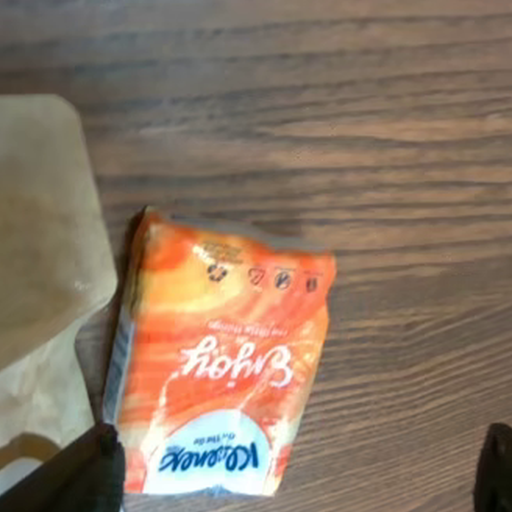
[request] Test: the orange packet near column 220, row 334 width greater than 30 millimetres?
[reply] yes
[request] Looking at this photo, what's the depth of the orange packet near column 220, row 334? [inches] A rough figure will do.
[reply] 5 inches
